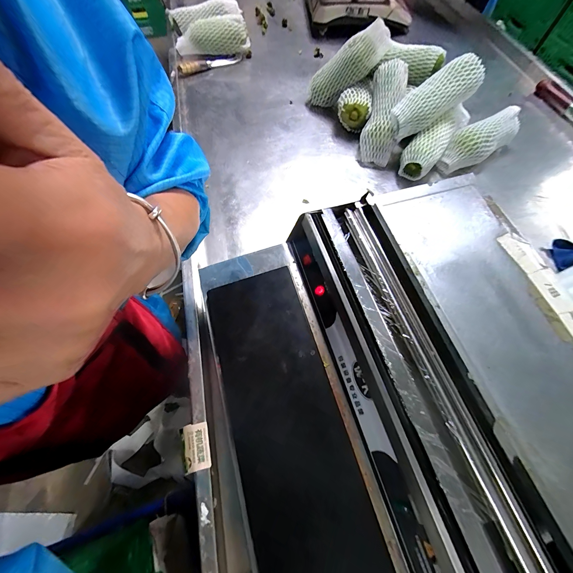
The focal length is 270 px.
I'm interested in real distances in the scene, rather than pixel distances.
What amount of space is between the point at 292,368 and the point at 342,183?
0.491 m

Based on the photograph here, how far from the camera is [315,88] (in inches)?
28.68

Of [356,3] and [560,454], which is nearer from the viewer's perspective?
[560,454]

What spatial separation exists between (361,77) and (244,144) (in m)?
0.342

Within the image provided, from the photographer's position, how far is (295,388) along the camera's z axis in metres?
0.325

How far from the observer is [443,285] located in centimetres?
32.7

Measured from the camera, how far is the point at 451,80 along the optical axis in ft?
1.936

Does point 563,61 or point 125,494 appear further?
point 563,61

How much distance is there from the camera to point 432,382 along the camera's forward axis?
0.283 m

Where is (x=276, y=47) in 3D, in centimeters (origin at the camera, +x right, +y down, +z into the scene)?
(-3.4, -82.4, 92.7)

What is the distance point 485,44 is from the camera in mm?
890

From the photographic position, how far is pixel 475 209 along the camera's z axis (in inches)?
14.95

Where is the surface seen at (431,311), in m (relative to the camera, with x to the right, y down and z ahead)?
(0.162, 0.028, 0.302)

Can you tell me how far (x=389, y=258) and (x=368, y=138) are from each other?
443mm

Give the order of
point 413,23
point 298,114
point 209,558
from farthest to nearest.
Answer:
1. point 413,23
2. point 298,114
3. point 209,558

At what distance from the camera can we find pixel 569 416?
0.256m

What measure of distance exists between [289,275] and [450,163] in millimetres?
540

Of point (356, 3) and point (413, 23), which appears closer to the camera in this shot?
point (356, 3)

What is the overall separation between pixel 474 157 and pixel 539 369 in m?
0.546

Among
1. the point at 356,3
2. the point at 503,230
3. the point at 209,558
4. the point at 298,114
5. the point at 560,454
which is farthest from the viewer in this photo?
the point at 356,3

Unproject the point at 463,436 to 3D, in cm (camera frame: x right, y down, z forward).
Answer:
(17.0, 14.4, 25.9)

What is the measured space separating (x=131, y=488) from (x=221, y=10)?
163.6cm

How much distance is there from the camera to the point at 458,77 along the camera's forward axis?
588 millimetres
